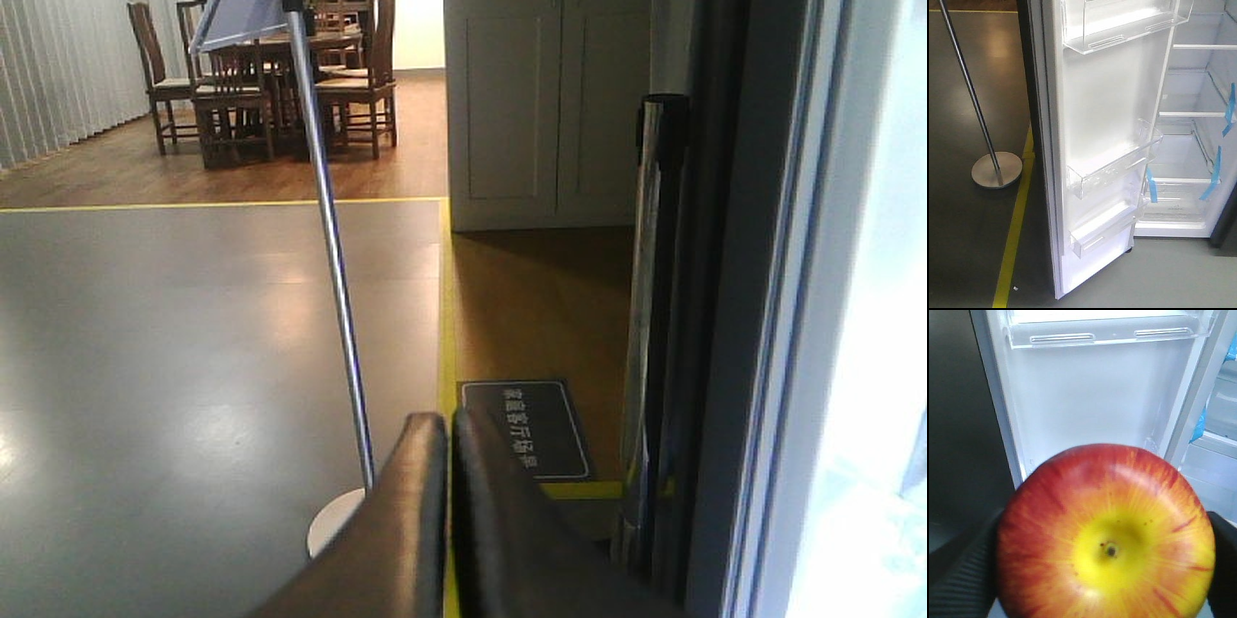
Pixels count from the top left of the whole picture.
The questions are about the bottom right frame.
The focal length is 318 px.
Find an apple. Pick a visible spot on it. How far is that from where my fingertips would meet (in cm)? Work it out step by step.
Where the fingertips would meet: pixel (1104, 531), depth ≈ 12.0 cm
Apple: pixel (1106, 529), depth ≈ 9.5 cm
Ahead = object depth - fingertip depth = 9.5 - 12.0 = -2.5 cm
Right of the fingertips ≈ 0.1 cm
Down from the fingertips ≈ -0.7 cm
Distance = √(ahead² + right² + down²) = √((-2.5)² + 0.1² + (-0.7)²) = 2.6 cm
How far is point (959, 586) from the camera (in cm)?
8.1
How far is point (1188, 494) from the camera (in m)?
0.102
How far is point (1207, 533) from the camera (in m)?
0.098
